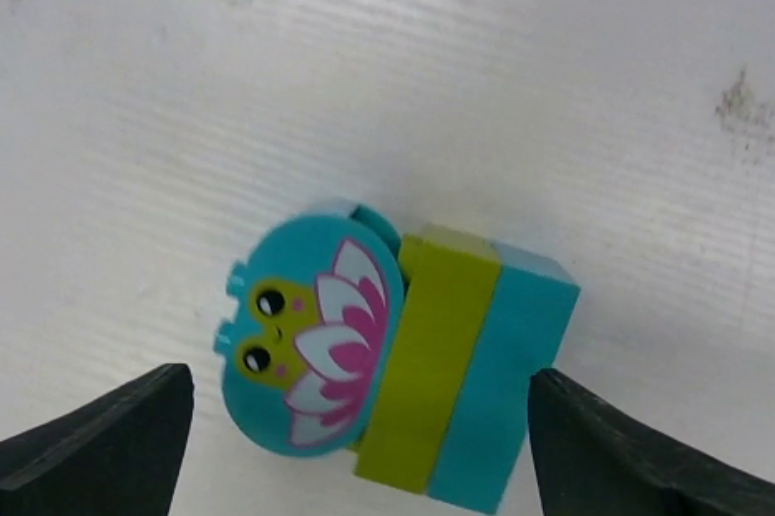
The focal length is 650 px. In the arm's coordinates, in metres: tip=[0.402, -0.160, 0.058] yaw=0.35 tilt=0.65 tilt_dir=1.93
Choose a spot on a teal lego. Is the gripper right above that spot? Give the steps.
Teal lego: pixel (535, 297)
Where the gripper would land: (356, 369)
Gap right in the image ≈ 0.042 m
Gap up in the image ≈ 0.019 m
Image right, in the arm's axes = (cos(yaw), sin(yaw)) = (cos(0.35), sin(0.35)) = (0.939, 0.343)
Image up, in the arm's axes = (-sin(yaw), cos(yaw)) = (-0.343, 0.939)
Move = gap right * image right + gap up * image up = 0.042 * (0.939, 0.343) + 0.019 * (-0.343, 0.939) = (0.033, 0.032) m
New position = tip + move = (0.402, -0.160) + (0.033, 0.032) = (0.435, -0.128) m
Distance to move = sqrt(0.033^2 + 0.032^2) = 0.046 m
Lined up (within 0.02 m)? 0.046 >= 0.02, so no
